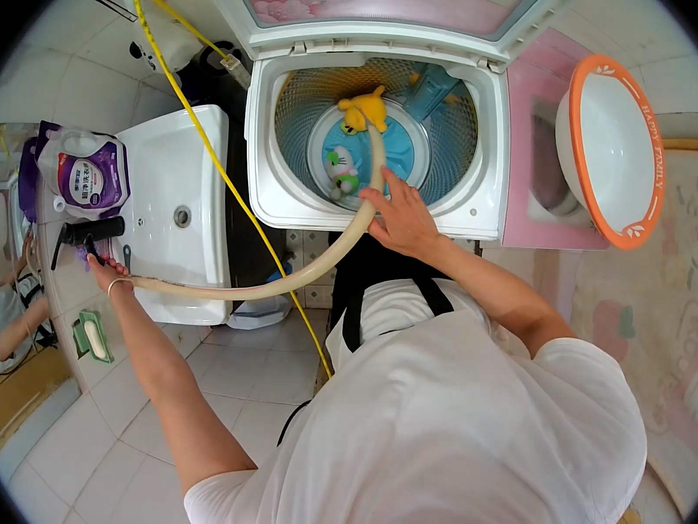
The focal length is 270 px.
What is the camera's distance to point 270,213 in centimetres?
43.7

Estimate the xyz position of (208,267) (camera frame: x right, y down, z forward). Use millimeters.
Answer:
(-299, 9, 513)

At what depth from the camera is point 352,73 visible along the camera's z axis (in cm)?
62.5

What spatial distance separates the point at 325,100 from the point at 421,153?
1.272ft

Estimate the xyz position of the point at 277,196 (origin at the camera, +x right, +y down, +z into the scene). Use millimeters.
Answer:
(-122, -112, 439)

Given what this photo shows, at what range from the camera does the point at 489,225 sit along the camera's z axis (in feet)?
1.435

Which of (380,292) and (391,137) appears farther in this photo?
(391,137)

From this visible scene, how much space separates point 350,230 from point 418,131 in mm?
666

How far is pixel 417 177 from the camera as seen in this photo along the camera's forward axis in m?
0.914

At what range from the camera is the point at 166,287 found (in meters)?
0.472

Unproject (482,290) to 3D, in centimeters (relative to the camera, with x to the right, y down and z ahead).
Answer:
(19.1, 3.9, 35.0)

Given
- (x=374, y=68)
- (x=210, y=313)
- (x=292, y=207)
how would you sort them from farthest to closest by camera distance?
(x=374, y=68) > (x=210, y=313) > (x=292, y=207)

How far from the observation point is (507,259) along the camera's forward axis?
1.303 m

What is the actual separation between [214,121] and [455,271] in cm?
53.6

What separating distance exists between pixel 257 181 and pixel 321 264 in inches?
7.12

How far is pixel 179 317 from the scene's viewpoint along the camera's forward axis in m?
0.535

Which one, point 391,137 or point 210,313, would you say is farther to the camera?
point 391,137

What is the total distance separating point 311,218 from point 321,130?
1.887 ft

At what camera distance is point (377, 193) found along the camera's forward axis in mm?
391

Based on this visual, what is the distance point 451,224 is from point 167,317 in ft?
2.170

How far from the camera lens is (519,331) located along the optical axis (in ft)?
1.054

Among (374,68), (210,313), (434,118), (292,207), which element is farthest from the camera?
(434,118)
